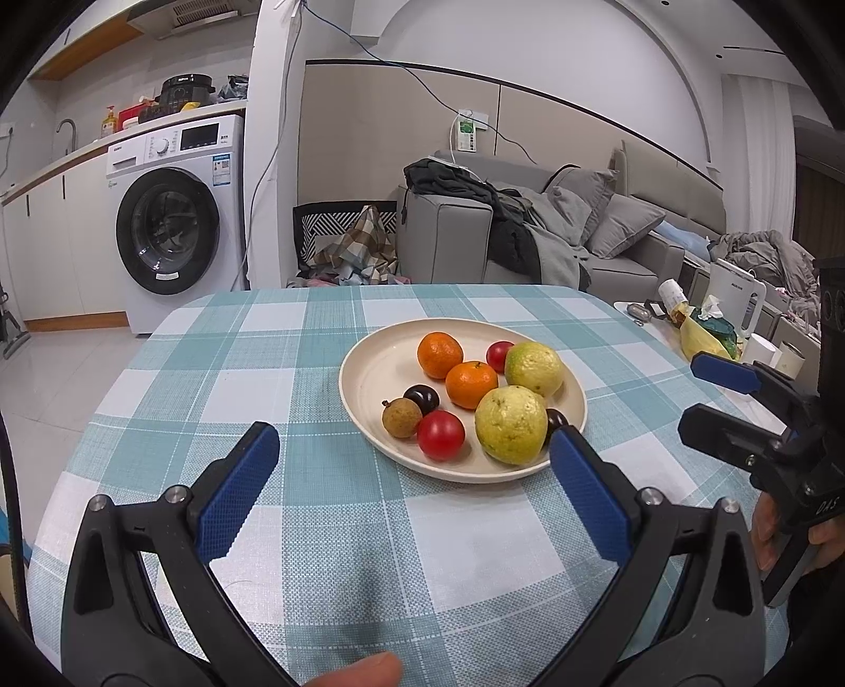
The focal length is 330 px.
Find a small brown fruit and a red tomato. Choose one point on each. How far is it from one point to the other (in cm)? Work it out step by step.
Small brown fruit: pixel (400, 416), depth ≈ 21.3 cm
Red tomato: pixel (441, 435), depth ≈ 19.5 cm
Offset in the image plane ≈ 2.8 cm
Depth offset = 21.3 − 19.5 = 1.8 cm
Distance = √(offset in the image plane² + depth offset²) = √(2.8² + 1.8²) = 3.3 cm
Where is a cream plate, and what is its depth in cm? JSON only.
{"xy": [379, 365], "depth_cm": 28.7}
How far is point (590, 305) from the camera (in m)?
0.506
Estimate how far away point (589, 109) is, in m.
1.635
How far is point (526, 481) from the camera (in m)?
0.194
